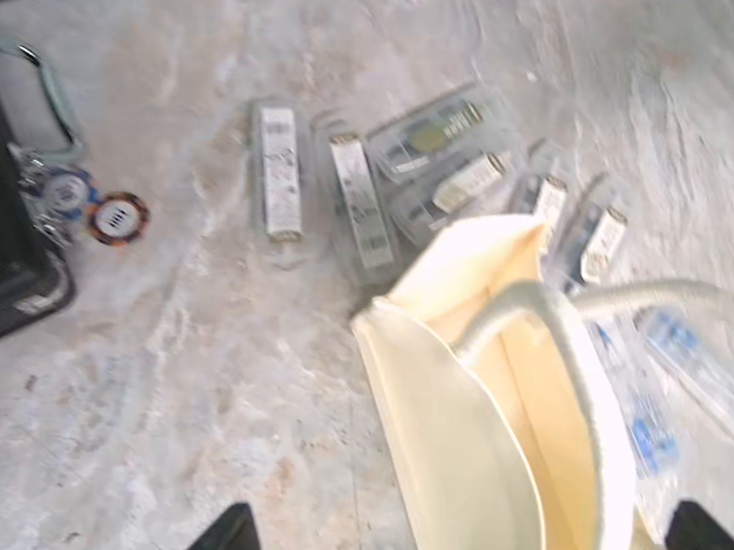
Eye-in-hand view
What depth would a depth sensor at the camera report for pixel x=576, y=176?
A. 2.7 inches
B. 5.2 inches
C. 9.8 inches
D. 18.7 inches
D
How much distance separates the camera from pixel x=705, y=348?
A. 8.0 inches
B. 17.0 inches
B
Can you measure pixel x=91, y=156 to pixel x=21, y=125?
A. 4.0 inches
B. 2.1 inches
B
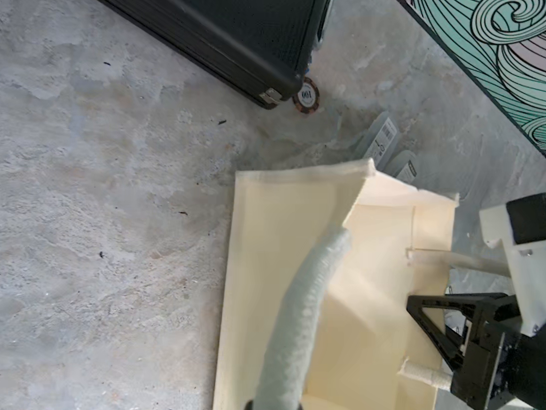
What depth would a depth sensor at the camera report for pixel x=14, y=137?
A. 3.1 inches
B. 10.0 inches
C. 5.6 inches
B
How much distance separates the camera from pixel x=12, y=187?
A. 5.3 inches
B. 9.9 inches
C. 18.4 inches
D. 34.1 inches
B
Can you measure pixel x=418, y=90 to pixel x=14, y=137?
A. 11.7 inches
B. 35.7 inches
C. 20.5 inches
C
